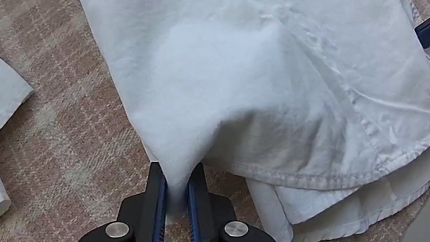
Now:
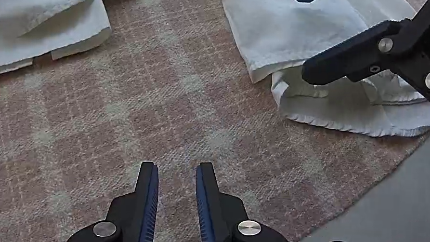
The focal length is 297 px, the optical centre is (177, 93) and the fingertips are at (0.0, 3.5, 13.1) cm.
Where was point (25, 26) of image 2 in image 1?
out of view
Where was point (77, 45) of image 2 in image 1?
out of view
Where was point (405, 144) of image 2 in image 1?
[411, 211]
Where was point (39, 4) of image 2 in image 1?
out of view
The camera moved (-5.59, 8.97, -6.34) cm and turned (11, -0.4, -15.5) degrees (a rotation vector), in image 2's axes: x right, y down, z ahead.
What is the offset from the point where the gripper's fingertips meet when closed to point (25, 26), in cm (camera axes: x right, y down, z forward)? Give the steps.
Same point in image 1: out of view, so can't triangulate
Estimated depth: about 17.1 cm
Right of the camera: about -9.9 cm
Down from the camera: about -4.4 cm
From the fingertips = (right, down, depth) - fingertips = (-9.9, -4.4, 17.1) - (0.0, 3.5, 13.1) = (-9.9, -7.9, 4.0) cm
Would the fingertips close on that exact spot? no
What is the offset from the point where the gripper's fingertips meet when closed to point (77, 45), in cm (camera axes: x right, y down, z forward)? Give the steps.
Same point in image 1: out of view, so can't triangulate
Estimated depth: about 17.6 cm
Right of the camera: about -6.3 cm
Down from the camera: about -3.1 cm
From the fingertips = (right, down, depth) - fingertips = (-6.3, -3.1, 17.6) - (0.0, 3.5, 13.1) = (-6.3, -6.6, 4.5) cm
Would the fingertips close on that exact spot? no
